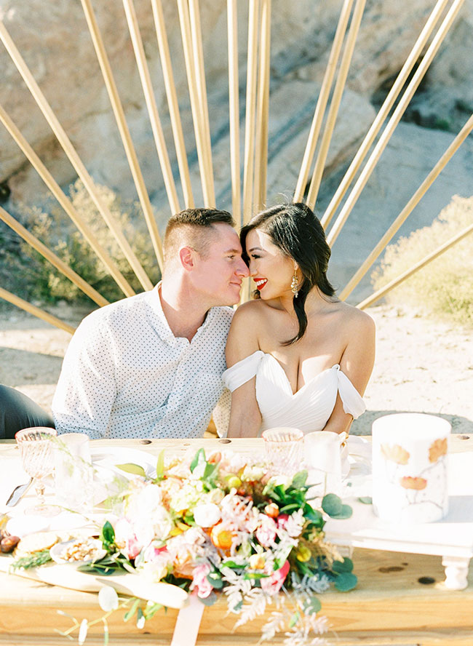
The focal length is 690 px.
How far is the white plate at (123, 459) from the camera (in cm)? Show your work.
Opposite edges: (91, 452), (156, 466)
Actual span ≈ 14.1 cm
Apparent span = √((156 − 91)² + (466 − 452)²) = 66 px
Distance from the camera = focal length × actual span / apparent span = 690 × 14.1 / 66 = 147.4 cm
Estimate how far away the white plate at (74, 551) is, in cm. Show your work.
Opposite edges: (50, 555), (106, 550)
Actual span ≈ 9.0 cm
Apparent span = √((106 − 50)² + (555 − 550)²) = 56 px
Distance from the camera = focal length × actual span / apparent span = 690 × 9.0 / 56 = 110.9 cm
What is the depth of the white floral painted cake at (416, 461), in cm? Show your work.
Opposite edges: (411, 413), (411, 523)
Actual span ≈ 16.9 cm
Apparent span = 523 − 413 = 110 px
Distance from the camera = focal length × actual span / apparent span = 690 × 16.9 / 110 = 106.0 cm
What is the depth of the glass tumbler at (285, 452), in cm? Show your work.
Opposite edges: (287, 428), (287, 475)
Actual span ≈ 8.4 cm
Apparent span = 475 − 428 = 47 px
Distance from the camera = focal length × actual span / apparent span = 690 × 8.4 / 47 = 123.3 cm
